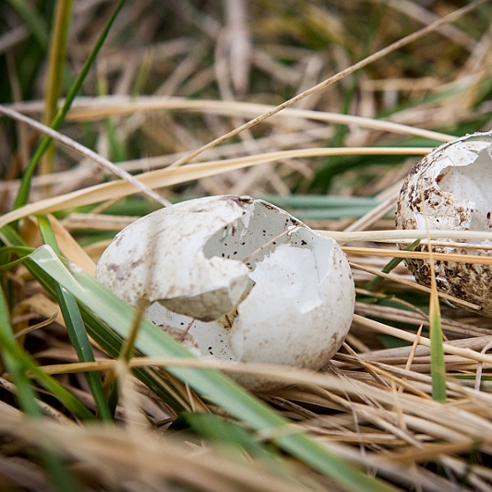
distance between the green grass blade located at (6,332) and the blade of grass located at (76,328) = 15 mm
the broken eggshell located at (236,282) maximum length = 52 mm
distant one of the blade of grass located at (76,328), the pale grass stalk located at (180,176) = the pale grass stalk
